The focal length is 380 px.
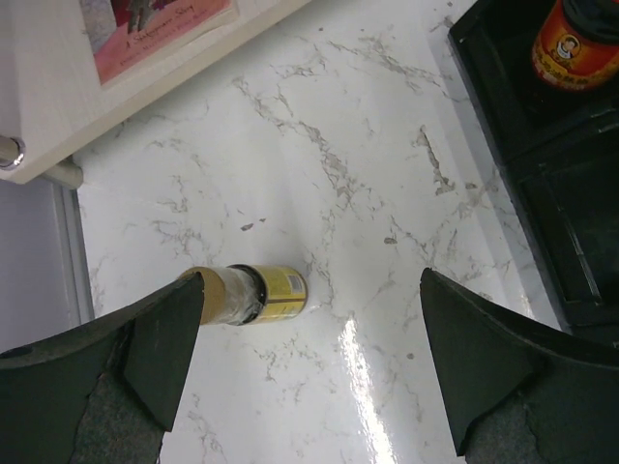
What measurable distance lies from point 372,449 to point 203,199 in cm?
26.0

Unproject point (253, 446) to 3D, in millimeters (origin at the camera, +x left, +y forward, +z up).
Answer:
(51, 317, -179)

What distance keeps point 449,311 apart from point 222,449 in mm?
286

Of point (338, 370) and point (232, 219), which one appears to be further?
point (232, 219)

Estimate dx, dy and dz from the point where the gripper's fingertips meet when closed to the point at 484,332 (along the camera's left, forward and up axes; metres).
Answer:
(-0.044, -0.055, -0.006)

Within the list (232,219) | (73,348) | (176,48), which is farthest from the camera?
(232,219)

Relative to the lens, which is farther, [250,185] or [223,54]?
[250,185]

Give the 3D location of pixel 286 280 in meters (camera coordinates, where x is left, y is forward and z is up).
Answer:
(0.020, 0.273, -0.034)

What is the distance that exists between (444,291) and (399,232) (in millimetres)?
198

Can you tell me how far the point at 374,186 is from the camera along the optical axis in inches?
12.88

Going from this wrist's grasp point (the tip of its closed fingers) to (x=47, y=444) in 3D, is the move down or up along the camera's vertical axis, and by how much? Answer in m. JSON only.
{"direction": "down", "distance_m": 0.018}

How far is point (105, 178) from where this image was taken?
15.11 inches

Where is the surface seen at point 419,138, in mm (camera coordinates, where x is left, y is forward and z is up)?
(-90, 325, 81)

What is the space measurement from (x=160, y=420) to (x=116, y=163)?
341mm

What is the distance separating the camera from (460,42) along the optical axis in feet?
0.98

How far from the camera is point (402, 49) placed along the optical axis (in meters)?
0.34

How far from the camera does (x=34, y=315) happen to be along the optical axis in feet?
1.22

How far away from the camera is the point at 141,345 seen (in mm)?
96

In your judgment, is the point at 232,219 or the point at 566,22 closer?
the point at 566,22

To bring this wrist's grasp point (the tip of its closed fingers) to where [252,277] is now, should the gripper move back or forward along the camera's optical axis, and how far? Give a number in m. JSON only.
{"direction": "forward", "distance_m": 0.074}

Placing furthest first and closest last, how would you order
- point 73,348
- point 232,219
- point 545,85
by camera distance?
1. point 232,219
2. point 545,85
3. point 73,348

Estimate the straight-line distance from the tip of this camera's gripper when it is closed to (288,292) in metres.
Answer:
0.12

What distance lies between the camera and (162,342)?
109 millimetres

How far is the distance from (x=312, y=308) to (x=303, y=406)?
80mm

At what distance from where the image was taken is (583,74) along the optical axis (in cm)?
24.4

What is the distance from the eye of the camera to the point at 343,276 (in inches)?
12.66

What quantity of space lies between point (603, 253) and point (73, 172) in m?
0.48
